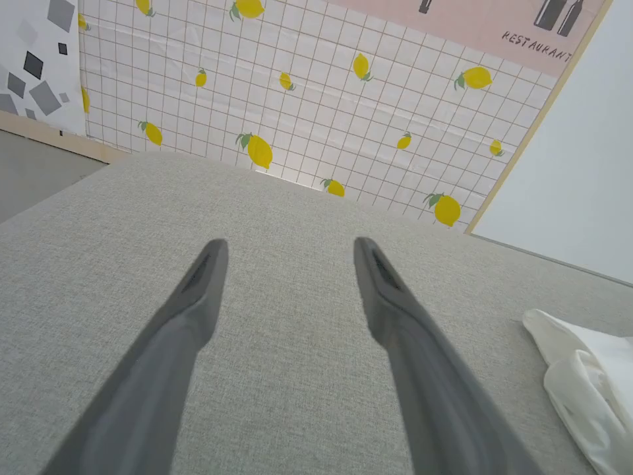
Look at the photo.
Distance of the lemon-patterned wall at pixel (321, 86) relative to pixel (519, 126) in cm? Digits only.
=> 53.3
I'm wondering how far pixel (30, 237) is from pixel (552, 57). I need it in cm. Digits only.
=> 107.5
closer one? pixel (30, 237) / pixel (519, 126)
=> pixel (30, 237)
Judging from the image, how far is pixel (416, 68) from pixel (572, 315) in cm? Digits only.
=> 68.9
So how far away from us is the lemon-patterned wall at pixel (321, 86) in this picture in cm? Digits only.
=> 87.0
